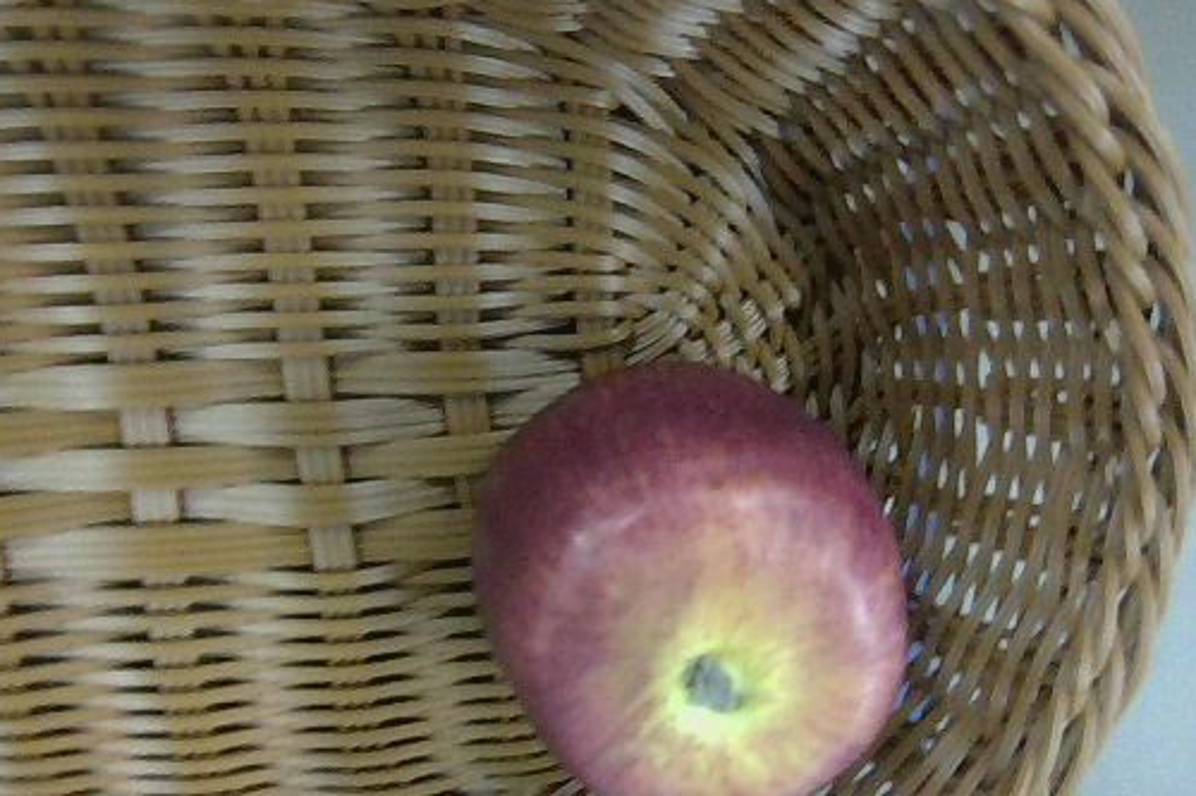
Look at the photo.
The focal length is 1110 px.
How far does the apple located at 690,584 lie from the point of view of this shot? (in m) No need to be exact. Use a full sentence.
The distance from the camera to the apple located at 690,584 is 0.17 m.

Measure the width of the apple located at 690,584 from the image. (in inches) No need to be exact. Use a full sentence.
The apple located at 690,584 is approximately 3 in in width.

